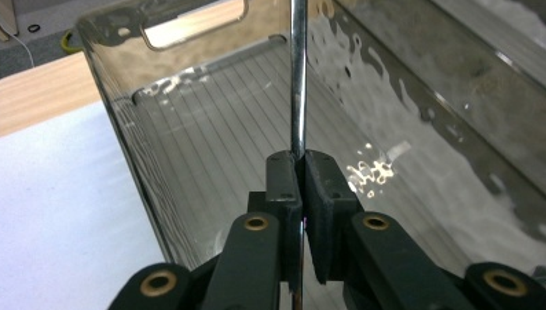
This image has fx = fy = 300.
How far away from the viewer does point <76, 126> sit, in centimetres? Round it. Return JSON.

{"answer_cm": 24}

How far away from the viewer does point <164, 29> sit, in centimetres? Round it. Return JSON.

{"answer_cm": 22}

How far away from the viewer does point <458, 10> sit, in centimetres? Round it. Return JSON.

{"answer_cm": 30}

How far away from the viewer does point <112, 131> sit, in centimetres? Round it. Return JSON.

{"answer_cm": 24}

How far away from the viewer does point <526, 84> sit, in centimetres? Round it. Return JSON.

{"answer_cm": 16}

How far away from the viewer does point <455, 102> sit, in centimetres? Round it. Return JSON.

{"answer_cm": 21}

